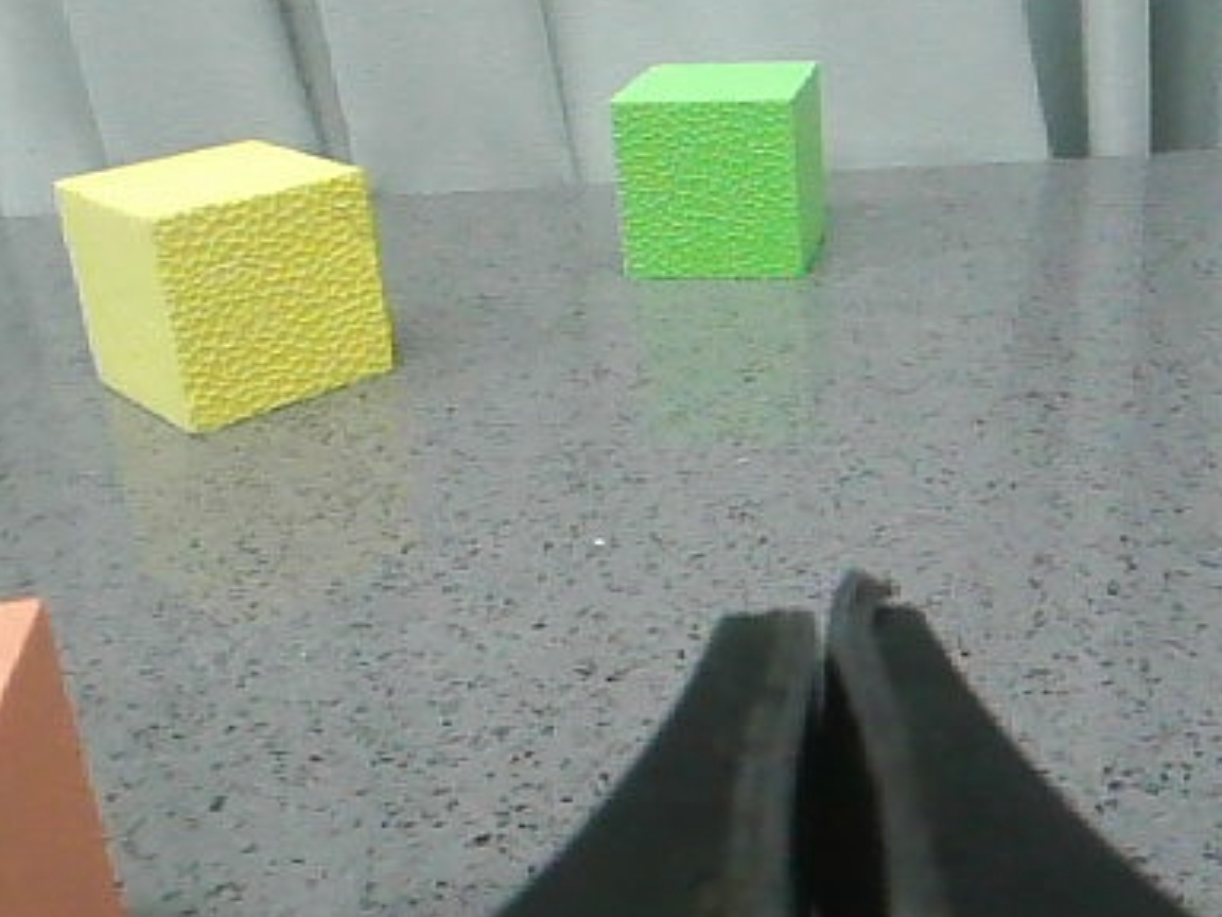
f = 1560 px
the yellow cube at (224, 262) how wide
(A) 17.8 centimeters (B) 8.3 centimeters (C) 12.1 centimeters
B
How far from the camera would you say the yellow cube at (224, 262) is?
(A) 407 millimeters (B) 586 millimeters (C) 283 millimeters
A
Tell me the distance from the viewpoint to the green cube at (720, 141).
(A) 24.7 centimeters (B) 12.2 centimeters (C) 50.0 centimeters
C
